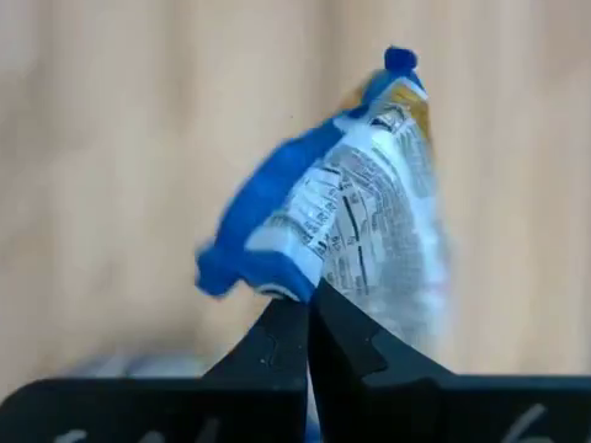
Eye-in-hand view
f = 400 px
(1) Can you tell how far pixel x=464, y=59 is from the camera (cm)? Reply in plain English.
Solution: Judging by eye, pixel x=464, y=59 is 37.4 cm from the camera.
(2) Tell me the distance from the viewpoint to pixel x=254, y=259. In cm, please. Reply in plain English.
Solution: From the viewpoint of this photo, pixel x=254, y=259 is 9.6 cm away.
(3) I need to know if pixel x=502, y=339 is closer than 70 cm to the camera.
Solution: Yes
(4) How far from pixel x=504, y=346 is pixel x=464, y=59 (cm)? Reply in plain English.
Solution: The vector from pixel x=464, y=59 to pixel x=504, y=346 has a length of 27.1 cm.
(5) Quick one: depth of pixel x=543, y=175 (cm)? Reply in plain English.
Solution: Measured from the camera, pixel x=543, y=175 is 38.3 cm away.
(6) If you stretched a string from pixel x=543, y=175 straight to pixel x=254, y=259, how long would it be (cm)? Reply in plain English.
Solution: Measured in 3D, the distance from pixel x=543, y=175 to pixel x=254, y=259 is 37.7 cm.
(7) Depth reading at pixel x=443, y=214 (cm)? Reply in plain English.
Solution: The range from the camera to pixel x=443, y=214 is 37.9 cm.
